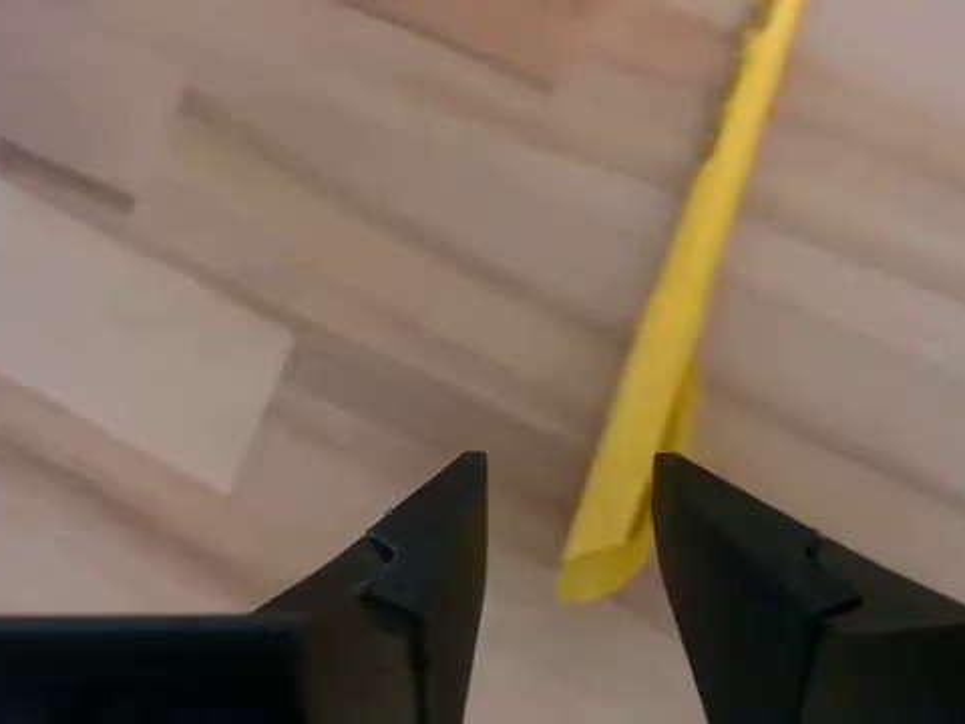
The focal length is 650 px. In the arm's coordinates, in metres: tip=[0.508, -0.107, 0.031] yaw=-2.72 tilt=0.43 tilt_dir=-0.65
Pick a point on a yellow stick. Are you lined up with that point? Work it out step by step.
Yellow stick: pixel (652, 411)
Spot straight below the gripper: (590, 461)
Gap right in the picture ≈ 0.012 m
Gap up in the picture ≈ 0.010 m
Picture right, in the arm's axes = (cos(yaw), sin(yaw)) = (cos(-2.72), sin(-2.72)) = (-0.912, -0.409)
Picture up, in the arm's axes = (-sin(yaw), cos(yaw)) = (0.409, -0.912)
Move = gap right × picture right + gap up × picture up = 0.012 × (-0.912, -0.409) + 0.010 × (0.409, -0.912) = (-0.007, -0.014) m
Target = tip + move = (0.508, -0.107) + (-0.007, -0.014) = (0.501, -0.121) m
Length of the move = √((-0.007)² + (-0.014)²) = 0.016 m
Lined up (within 0.02 m)? 0.016 < 0.02, so yes
